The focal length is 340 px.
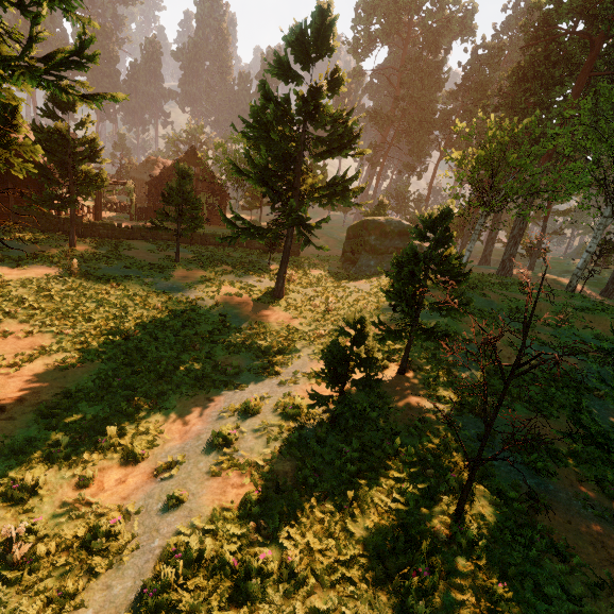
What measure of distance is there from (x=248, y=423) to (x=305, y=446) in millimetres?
1890

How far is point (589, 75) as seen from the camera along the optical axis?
2928 centimetres

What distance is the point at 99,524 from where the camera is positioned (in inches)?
256

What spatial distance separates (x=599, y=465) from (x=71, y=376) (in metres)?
16.6

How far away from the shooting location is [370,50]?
6085 cm

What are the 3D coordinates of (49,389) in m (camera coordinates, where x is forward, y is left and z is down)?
(10.65, 8.19, 2.61)

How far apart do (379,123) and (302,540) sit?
2404 inches

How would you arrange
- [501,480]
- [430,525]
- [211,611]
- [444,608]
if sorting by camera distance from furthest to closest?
1. [501,480]
2. [430,525]
3. [444,608]
4. [211,611]

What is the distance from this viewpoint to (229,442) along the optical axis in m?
8.90

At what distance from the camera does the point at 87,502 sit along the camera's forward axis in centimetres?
741

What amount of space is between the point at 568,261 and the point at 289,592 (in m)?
66.4

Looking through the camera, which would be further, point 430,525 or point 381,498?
point 381,498

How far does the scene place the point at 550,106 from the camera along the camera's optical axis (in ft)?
108

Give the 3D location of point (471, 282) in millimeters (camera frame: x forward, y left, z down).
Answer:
(24092, -11494, -1766)

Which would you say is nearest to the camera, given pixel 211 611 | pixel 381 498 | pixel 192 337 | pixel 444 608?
pixel 211 611

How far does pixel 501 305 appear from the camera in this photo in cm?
2086

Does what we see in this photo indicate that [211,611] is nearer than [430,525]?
Yes

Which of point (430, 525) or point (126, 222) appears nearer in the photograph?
point (430, 525)

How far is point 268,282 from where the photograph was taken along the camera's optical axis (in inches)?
891

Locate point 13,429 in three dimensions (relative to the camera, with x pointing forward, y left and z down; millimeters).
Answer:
(8929, 7842, 3269)

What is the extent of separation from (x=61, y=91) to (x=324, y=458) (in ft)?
38.3

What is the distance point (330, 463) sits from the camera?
27.9 ft

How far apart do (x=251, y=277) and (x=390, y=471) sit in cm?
1657
